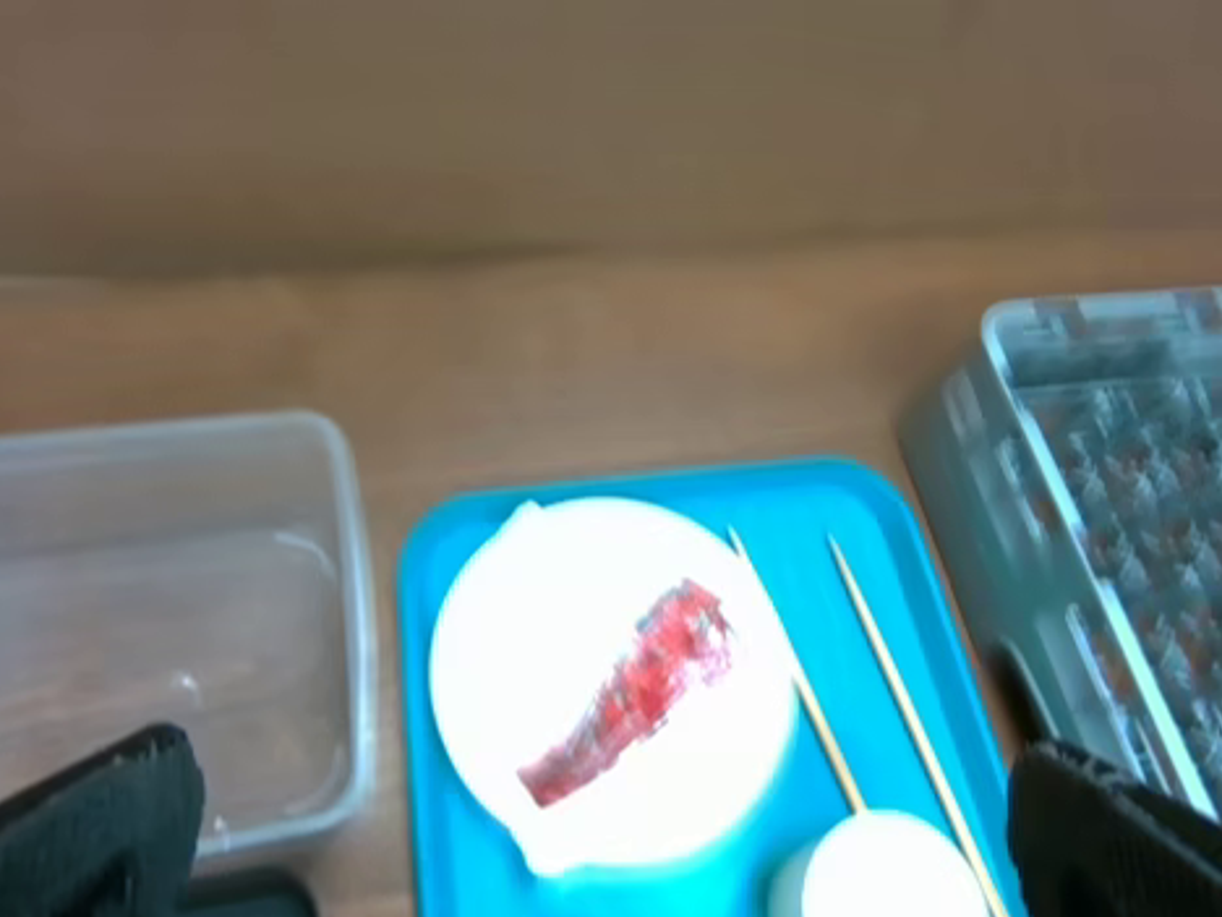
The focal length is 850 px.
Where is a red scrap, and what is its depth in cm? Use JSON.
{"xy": [677, 657], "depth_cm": 42.8}
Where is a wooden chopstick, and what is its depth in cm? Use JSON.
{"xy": [857, 599], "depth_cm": 49.5}
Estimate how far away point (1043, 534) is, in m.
0.439
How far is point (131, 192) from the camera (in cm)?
48.6
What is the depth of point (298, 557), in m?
0.465
